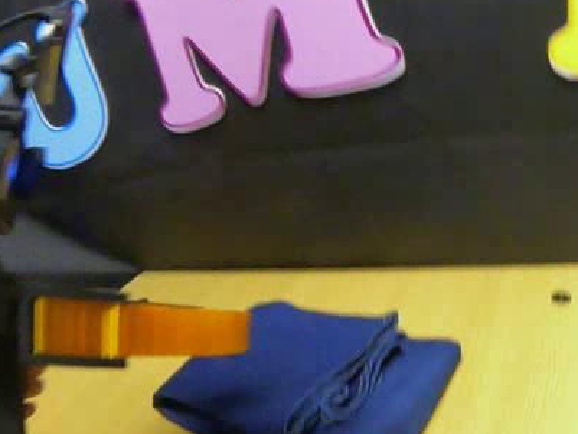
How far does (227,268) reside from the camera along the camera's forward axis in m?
0.887

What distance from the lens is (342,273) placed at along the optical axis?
0.762 meters

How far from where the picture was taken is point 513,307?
51.6 cm

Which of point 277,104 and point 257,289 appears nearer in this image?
point 277,104

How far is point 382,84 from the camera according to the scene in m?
0.509

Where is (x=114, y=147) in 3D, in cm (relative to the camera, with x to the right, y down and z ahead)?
(-31.4, -14.2, 77.0)

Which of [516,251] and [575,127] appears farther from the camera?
[516,251]

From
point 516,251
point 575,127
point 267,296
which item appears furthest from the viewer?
point 267,296

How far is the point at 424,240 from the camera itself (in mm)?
636

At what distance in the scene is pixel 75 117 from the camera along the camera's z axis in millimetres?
762

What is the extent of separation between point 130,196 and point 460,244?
598mm

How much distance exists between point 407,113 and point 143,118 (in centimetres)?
41.3

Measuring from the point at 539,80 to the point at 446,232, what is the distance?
278mm

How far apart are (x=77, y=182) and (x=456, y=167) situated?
73.0cm

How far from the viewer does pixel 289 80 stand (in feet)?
1.837

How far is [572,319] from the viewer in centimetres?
45.5

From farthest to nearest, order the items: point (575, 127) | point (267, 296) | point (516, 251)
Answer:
point (267, 296) → point (516, 251) → point (575, 127)

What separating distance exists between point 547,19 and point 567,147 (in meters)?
0.174

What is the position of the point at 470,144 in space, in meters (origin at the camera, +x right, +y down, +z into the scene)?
(0.209, -0.102, 0.512)

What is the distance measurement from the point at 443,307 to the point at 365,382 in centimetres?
18.7

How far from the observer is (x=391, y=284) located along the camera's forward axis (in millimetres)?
663

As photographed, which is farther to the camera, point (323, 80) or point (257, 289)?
point (257, 289)

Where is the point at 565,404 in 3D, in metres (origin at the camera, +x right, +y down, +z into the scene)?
(0.255, 0.201, 0.344)
